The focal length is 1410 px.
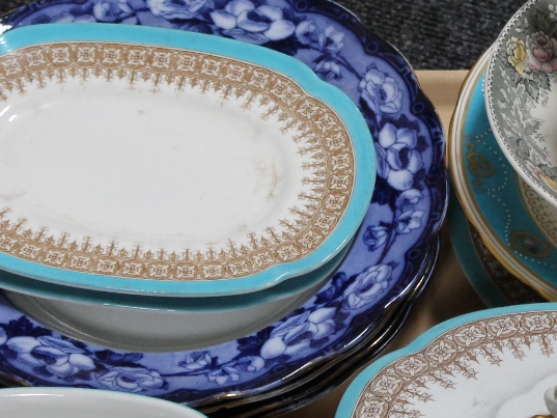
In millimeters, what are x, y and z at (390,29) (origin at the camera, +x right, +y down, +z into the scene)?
(85, -135, 1080)

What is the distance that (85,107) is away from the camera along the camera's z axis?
0.79m

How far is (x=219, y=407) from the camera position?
683mm

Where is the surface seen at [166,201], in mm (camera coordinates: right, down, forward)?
(-59, -3, 759)

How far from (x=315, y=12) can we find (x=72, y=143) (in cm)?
16

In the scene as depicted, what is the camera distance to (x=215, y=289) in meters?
0.70

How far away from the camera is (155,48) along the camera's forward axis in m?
0.80

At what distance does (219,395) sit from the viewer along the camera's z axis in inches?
26.6

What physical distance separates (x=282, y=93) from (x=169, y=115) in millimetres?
63

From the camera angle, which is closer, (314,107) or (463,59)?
(314,107)

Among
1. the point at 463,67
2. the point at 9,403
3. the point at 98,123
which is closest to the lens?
the point at 9,403

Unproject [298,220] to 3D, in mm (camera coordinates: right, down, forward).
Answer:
(10, 6, 735)

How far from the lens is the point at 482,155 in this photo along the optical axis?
74cm

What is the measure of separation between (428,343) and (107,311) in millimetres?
185

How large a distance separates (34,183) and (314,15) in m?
0.18

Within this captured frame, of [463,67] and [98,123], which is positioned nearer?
[98,123]

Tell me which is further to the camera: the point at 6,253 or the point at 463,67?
the point at 463,67

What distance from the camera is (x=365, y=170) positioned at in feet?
2.44

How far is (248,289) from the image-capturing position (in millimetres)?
700

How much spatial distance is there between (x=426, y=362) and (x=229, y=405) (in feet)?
0.39

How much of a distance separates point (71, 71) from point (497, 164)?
0.79ft

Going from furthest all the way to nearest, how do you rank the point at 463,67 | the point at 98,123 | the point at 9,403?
the point at 463,67, the point at 98,123, the point at 9,403

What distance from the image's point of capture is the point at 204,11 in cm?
83
